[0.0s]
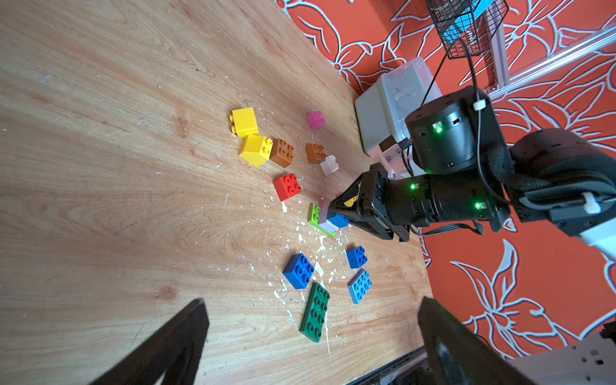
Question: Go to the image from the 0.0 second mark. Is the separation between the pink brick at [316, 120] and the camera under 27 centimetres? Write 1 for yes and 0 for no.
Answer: 0

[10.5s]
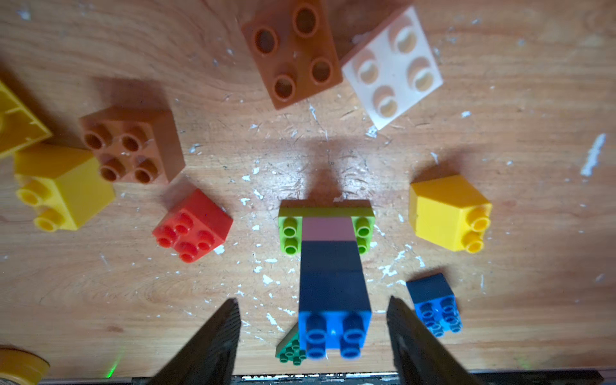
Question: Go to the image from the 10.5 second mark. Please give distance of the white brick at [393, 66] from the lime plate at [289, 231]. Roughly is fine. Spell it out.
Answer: ten centimetres

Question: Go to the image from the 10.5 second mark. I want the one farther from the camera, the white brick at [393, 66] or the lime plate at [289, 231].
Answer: the lime plate

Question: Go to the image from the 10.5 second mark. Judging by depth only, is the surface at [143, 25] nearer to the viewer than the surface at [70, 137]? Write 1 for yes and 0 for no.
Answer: 1

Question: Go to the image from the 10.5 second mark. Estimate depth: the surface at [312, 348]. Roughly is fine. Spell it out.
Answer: ten centimetres

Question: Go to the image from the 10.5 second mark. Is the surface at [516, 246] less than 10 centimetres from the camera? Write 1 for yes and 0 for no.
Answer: 0

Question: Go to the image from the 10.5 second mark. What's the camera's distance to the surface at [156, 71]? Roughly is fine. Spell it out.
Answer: ten centimetres

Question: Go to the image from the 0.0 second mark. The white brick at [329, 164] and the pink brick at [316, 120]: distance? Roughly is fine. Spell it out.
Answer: nine centimetres

